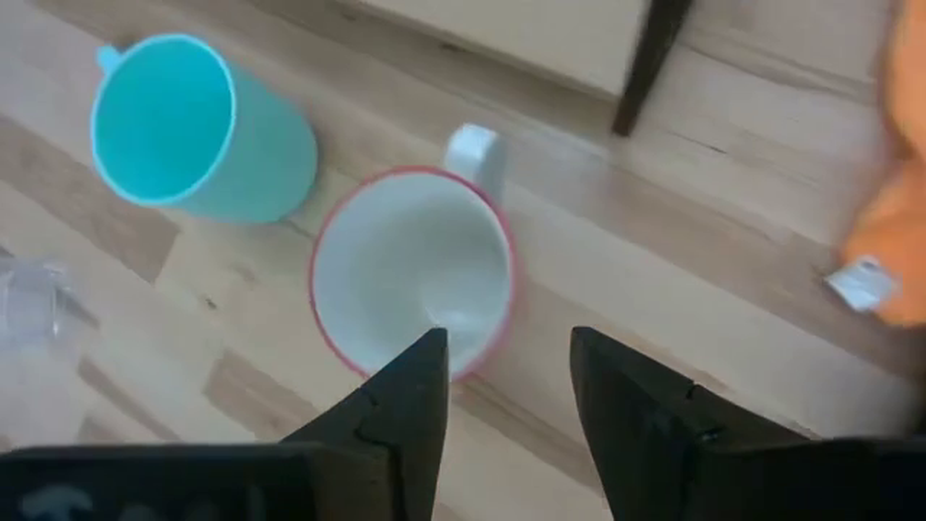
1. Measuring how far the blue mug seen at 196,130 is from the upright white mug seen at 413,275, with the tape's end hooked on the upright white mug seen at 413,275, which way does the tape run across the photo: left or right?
left
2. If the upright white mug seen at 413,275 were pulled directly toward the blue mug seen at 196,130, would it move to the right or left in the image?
left
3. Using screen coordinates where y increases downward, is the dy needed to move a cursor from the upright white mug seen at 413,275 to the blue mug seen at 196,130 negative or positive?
negative
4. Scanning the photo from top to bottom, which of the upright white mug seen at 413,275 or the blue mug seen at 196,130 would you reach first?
the blue mug
